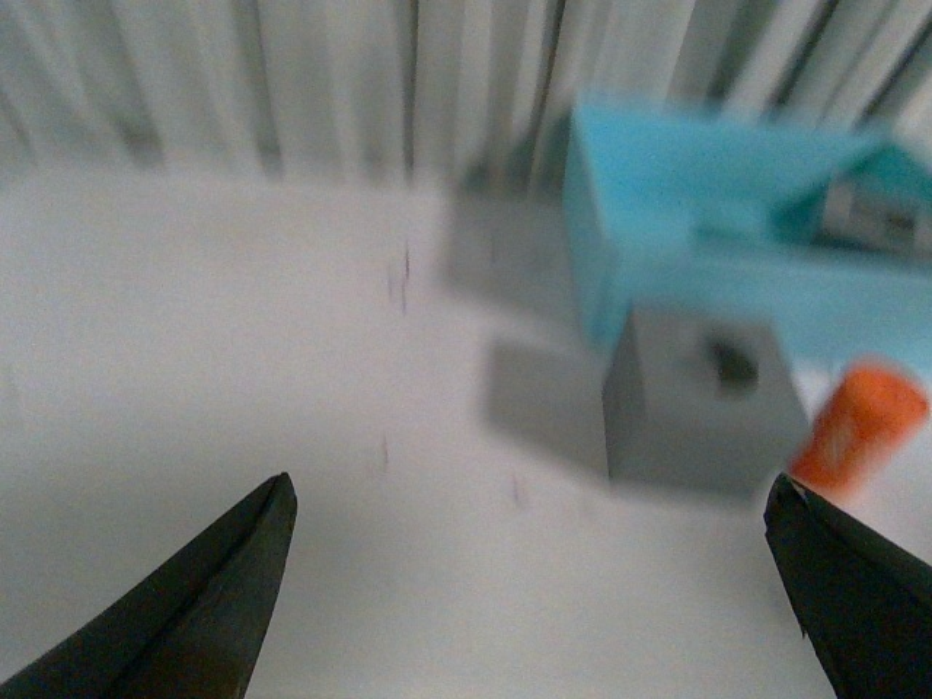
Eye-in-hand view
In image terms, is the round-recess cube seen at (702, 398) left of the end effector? No
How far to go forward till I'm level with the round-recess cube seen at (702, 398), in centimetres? 20 cm along the approach axis.
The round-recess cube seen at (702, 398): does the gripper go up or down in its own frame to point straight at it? Move the gripper down.
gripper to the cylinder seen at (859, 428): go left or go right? I'd say right.
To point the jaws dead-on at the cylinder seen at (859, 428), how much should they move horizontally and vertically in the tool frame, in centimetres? It's 21 cm right and 13 cm down in the gripper's frame.
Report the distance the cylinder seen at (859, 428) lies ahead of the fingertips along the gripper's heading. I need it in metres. The cylinder seen at (859, 428) is 0.18 m ahead.
